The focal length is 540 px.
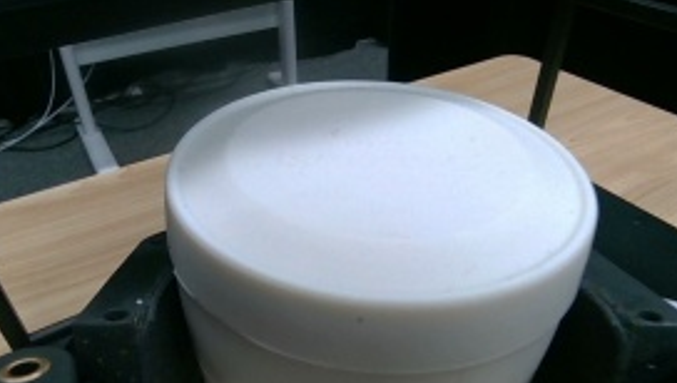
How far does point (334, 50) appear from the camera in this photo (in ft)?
7.82

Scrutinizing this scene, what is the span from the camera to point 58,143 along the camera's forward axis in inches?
68.55

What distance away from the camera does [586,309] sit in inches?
3.02

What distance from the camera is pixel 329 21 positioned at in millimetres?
2246

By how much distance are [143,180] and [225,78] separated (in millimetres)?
1807

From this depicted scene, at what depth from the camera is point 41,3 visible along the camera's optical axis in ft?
0.64

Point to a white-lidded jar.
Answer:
(379,297)

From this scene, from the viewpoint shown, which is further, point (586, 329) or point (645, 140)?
point (645, 140)

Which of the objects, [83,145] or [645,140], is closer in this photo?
[645,140]

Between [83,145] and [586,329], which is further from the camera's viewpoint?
[83,145]

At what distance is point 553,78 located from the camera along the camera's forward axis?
412mm

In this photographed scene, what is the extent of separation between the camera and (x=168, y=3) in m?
0.22

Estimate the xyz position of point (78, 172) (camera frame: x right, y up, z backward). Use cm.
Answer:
(-78.6, 5.7, -158.9)

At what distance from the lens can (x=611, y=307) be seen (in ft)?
0.24

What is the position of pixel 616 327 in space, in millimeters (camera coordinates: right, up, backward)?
(36, -18, -71)

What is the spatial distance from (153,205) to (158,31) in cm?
150.7

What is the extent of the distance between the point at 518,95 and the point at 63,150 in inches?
61.42

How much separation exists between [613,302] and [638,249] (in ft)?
1.04
